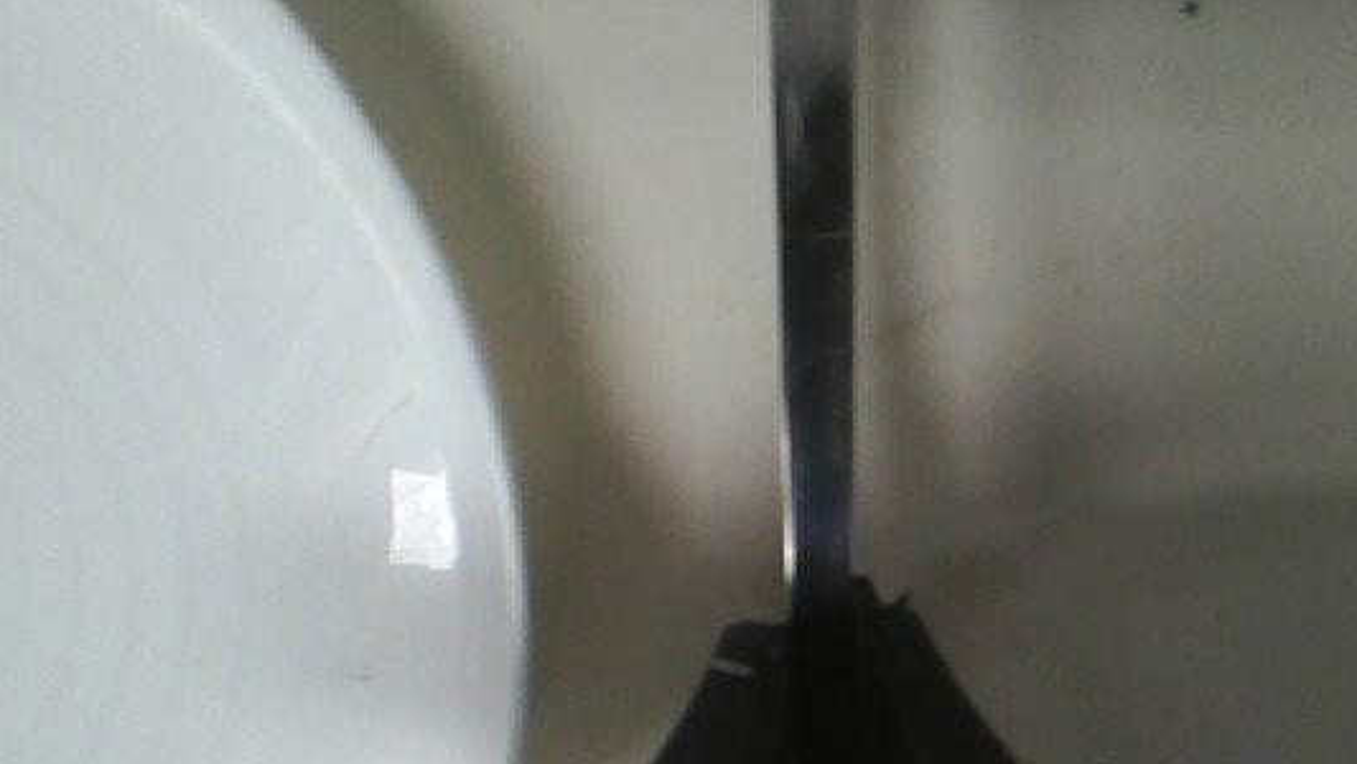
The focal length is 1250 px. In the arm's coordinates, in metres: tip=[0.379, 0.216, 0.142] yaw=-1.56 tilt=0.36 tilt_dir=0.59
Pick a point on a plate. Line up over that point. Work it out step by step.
Plate: pixel (260, 587)
Where the gripper would land: (869, 660)
Gap right in the image ≈ -0.068 m
Gap up in the image ≈ 0.008 m
Image right, in the arm's axes = (cos(yaw), sin(yaw)) = (cos(-1.56), sin(-1.56)) = (0.011, -1.000)
Image up, in the arm's axes = (-sin(yaw), cos(yaw)) = (1.000, 0.011)
Move = gap right · image right + gap up · image up = -0.068 · (0.011, -1.000) + 0.008 · (1.000, 0.011) = (0.007, 0.068) m
New position = tip + move = (0.379, 0.216) + (0.007, 0.068) = (0.386, 0.284) m
Length of the move = √(0.007² + 0.068²) = 0.068 m
Lined up to begin with (within 0.02 m)? 0.068 ≥ 0.02, so no
